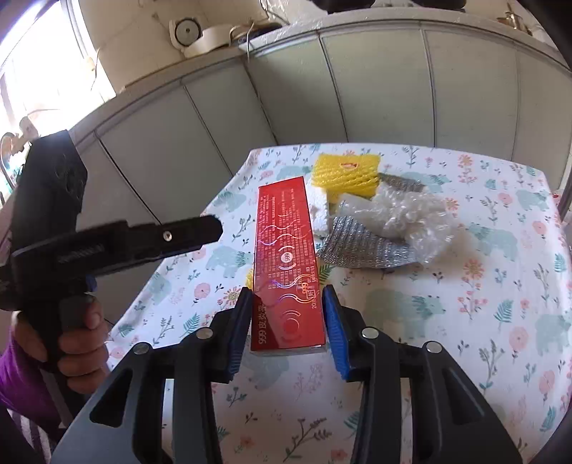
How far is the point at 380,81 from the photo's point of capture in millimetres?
628

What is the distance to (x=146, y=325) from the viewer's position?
210mm

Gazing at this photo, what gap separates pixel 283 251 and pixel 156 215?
0.629 m

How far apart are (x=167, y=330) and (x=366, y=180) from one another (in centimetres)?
26.5

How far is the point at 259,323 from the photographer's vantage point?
0.109m

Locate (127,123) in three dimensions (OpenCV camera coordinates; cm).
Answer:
(-46.1, -32.4, 45.0)

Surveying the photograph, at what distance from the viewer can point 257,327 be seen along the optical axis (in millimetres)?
108

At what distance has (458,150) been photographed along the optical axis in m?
0.660

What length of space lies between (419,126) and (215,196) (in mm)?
865

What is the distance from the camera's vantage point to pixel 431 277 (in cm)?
15.3

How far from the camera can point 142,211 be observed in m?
0.558

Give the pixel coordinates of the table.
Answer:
(483,321)

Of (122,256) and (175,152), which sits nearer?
(122,256)

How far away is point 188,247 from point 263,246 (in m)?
0.048

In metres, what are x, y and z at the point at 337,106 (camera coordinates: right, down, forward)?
(0.212, -0.543, 0.798)

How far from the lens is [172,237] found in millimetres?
116

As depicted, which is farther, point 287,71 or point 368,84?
point 287,71

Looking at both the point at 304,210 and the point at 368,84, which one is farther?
the point at 368,84

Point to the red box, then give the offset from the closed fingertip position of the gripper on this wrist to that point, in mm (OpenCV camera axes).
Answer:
(286, 264), offset (-1, -20, -1)
